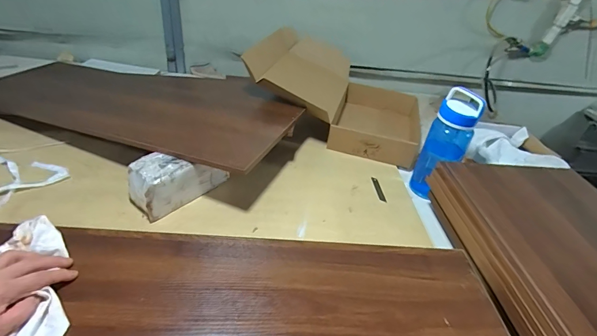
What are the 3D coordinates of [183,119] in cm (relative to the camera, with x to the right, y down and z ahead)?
(-29.2, -12.4, 88.0)

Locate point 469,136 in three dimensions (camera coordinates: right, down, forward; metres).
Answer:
(0.422, -0.077, 0.853)

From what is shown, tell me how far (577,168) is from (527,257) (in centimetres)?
139.8

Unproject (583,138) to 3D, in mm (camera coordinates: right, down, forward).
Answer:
(1335, -136, 1622)

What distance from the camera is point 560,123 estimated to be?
164.6 cm

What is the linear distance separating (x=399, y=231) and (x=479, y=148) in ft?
1.372

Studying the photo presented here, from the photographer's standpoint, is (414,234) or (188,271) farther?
(414,234)

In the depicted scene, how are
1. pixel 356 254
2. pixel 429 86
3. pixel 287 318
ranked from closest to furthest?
pixel 287 318 < pixel 356 254 < pixel 429 86

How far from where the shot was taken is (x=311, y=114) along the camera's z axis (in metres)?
0.993

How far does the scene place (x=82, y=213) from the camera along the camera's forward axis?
29.41 inches

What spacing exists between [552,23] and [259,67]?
45.29 inches

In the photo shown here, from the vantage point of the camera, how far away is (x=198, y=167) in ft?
2.542

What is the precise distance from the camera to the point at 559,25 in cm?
132.2

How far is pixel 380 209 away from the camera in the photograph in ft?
2.851

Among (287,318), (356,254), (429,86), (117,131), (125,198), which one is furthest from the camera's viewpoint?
(429,86)

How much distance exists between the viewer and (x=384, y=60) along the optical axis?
1.734 metres

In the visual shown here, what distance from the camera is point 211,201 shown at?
82.9 centimetres

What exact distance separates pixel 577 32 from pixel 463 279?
137.8 cm

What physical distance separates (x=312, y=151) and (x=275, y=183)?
0.649ft

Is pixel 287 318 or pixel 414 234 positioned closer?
pixel 287 318

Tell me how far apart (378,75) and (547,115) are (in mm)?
867

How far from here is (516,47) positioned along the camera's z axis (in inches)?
55.13

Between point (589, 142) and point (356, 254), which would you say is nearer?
point (356, 254)
